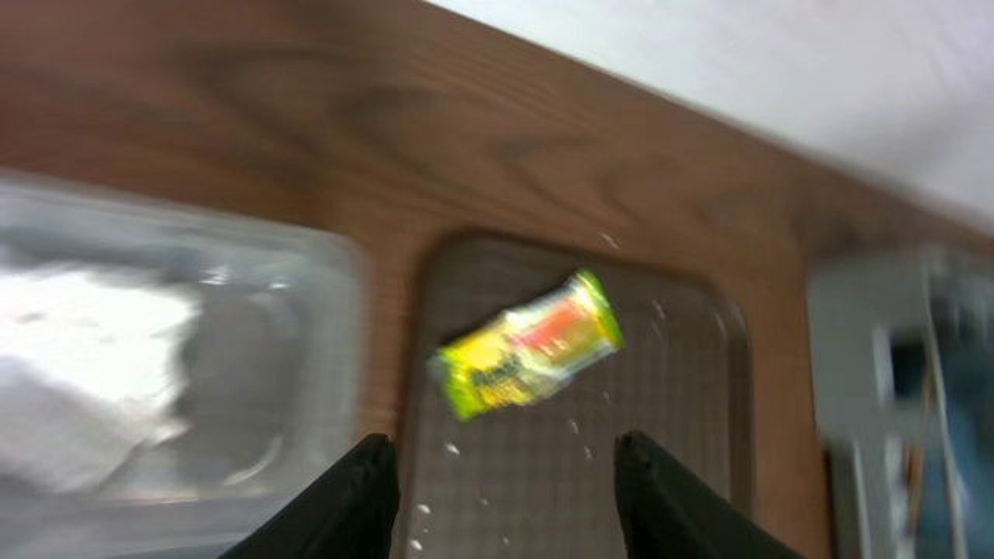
How much left-right adjustment before the fingers are lined up with the yellow-green snack wrapper? Reply in plain English.
Answer:
That's 0.9 cm to the right.
